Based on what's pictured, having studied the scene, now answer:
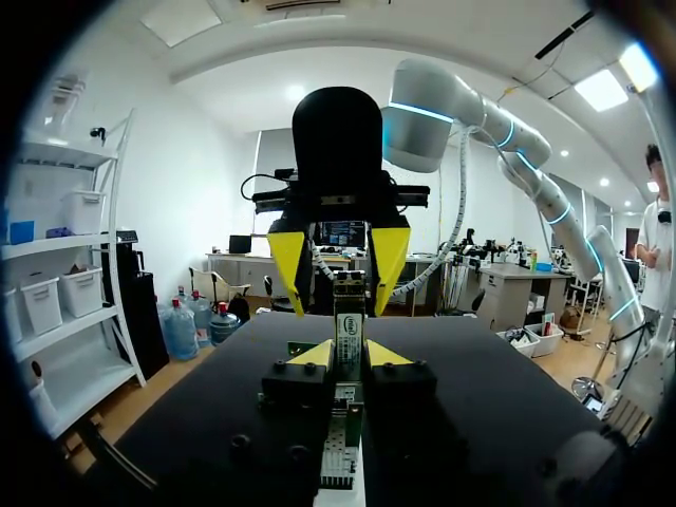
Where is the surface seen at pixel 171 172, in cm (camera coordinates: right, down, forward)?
(-174.7, -84.5, 155.6)

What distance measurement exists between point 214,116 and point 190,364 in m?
2.752

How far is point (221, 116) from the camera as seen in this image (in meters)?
2.092

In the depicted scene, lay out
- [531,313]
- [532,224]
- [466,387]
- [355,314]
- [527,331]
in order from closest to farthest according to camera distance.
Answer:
1. [355,314]
2. [466,387]
3. [527,331]
4. [531,313]
5. [532,224]

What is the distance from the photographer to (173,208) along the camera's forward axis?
5.526 ft

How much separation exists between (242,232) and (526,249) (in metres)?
4.008

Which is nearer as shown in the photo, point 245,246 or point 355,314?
point 355,314

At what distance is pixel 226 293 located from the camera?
6.051ft

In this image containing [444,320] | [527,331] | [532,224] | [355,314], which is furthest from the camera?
[532,224]

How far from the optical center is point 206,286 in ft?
5.760

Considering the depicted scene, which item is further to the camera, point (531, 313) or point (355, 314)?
point (531, 313)

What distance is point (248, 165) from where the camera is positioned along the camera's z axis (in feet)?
9.497

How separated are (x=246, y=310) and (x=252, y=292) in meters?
1.183

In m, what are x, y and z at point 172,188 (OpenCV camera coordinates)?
(-1.751, -0.694, 1.620)

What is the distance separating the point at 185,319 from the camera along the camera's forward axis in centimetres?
131.4

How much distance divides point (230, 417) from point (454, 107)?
0.527 m

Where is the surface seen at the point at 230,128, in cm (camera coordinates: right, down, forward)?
(-165.2, -182.3, 240.9)

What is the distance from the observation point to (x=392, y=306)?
2959 millimetres

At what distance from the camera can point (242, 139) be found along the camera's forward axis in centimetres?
279.0

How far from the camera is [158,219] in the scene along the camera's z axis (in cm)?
148.2

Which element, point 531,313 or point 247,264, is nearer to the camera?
point 531,313

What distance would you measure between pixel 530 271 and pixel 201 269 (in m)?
3.621

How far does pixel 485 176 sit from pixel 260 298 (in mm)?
3737
